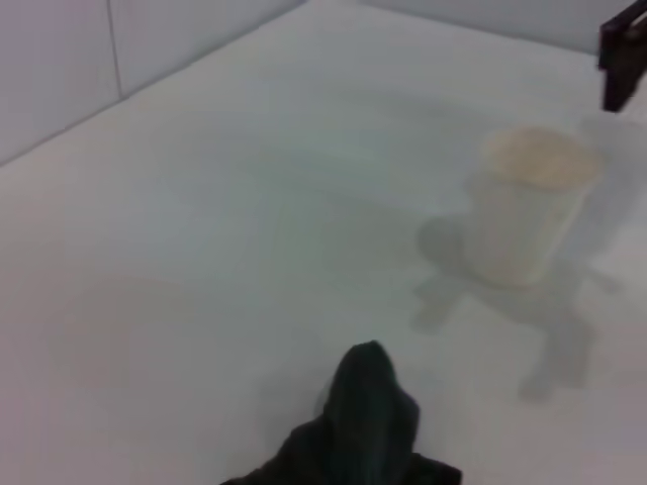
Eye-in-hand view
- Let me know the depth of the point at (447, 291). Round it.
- 39 cm
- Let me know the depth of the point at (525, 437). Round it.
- 31 cm
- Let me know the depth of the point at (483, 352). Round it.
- 35 cm
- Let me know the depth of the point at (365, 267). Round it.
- 40 cm
